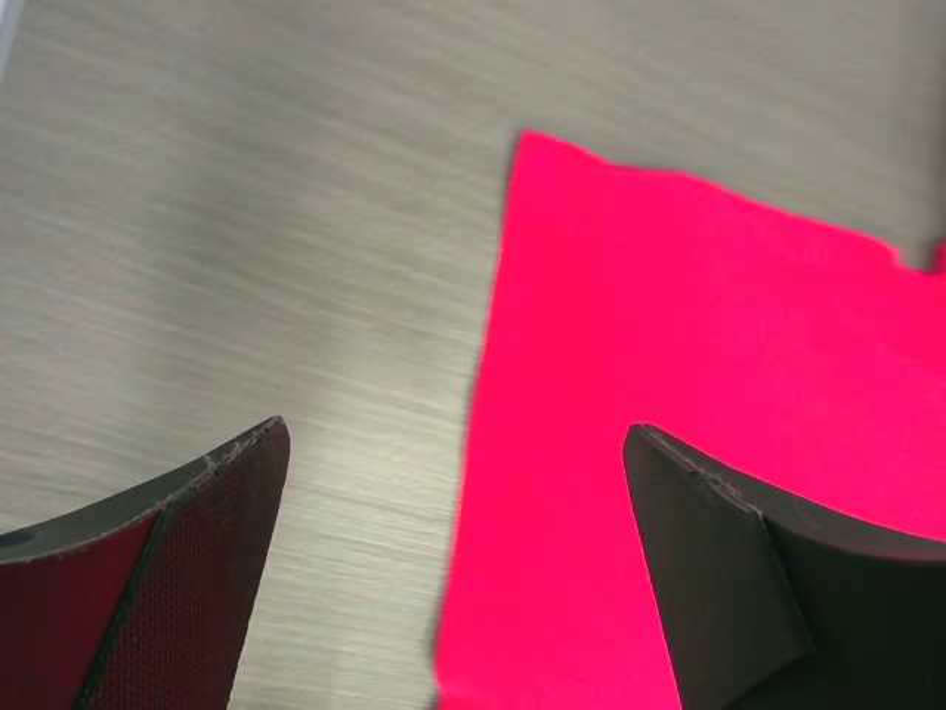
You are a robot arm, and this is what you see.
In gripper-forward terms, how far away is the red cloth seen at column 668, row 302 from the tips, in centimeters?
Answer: The red cloth seen at column 668, row 302: 19.6 cm.
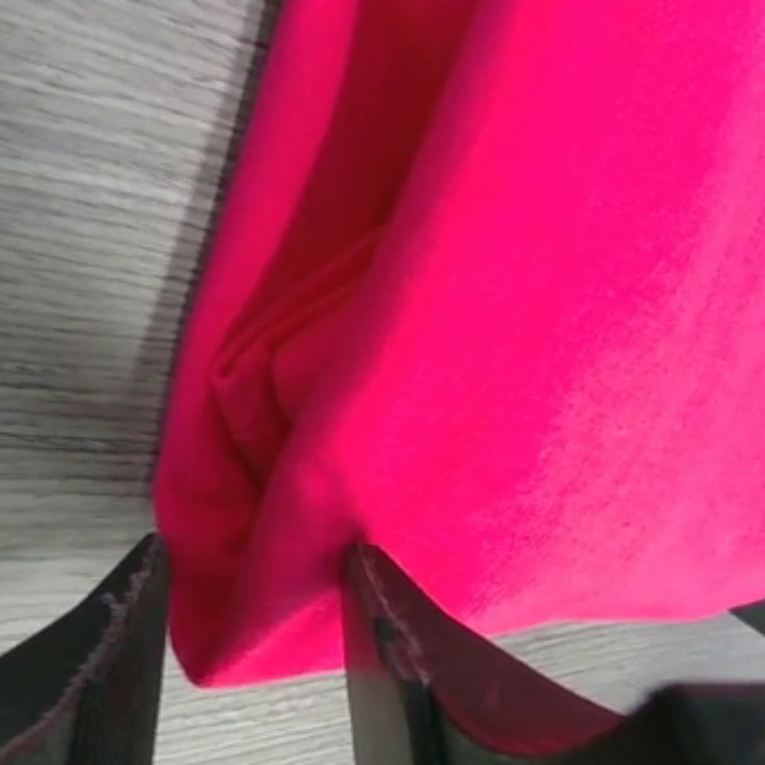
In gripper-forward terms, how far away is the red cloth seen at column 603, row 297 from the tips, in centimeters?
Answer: The red cloth seen at column 603, row 297: 3.4 cm.
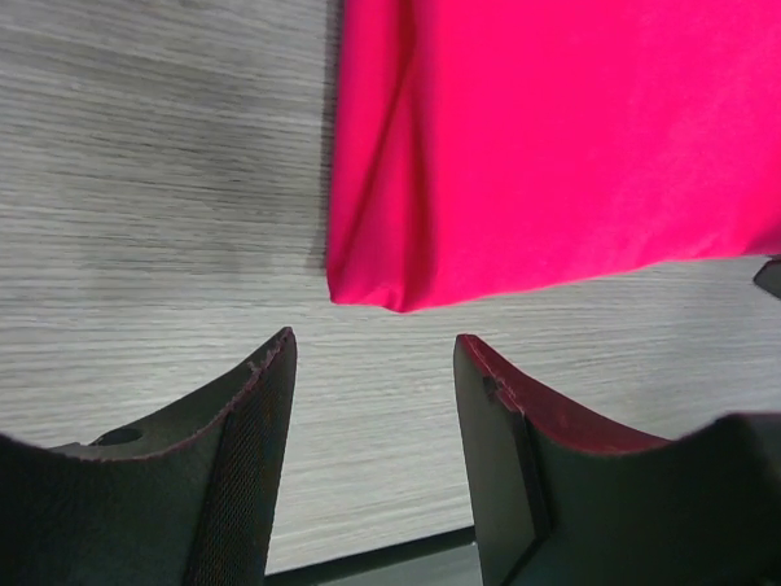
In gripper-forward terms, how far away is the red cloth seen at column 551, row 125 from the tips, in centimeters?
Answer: The red cloth seen at column 551, row 125: 6.0 cm.
